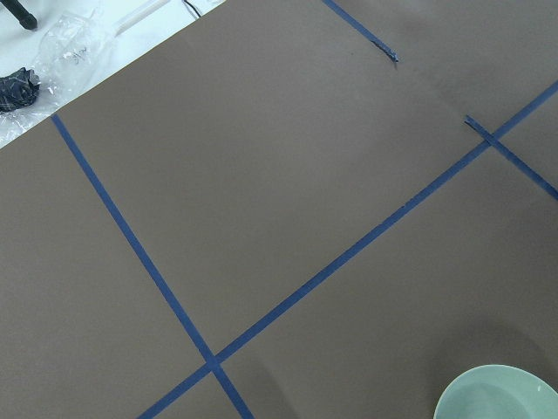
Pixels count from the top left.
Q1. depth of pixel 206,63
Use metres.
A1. Estimated at 0.549m.

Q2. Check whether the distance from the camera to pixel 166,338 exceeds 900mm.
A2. No.

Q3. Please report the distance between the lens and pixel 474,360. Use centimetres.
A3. About 39.3cm from the camera.

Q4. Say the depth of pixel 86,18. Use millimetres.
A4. It's 709mm away.

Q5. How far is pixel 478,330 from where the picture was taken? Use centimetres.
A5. It's 40.3cm away.

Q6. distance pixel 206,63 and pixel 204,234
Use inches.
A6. They're about 9.5in apart.

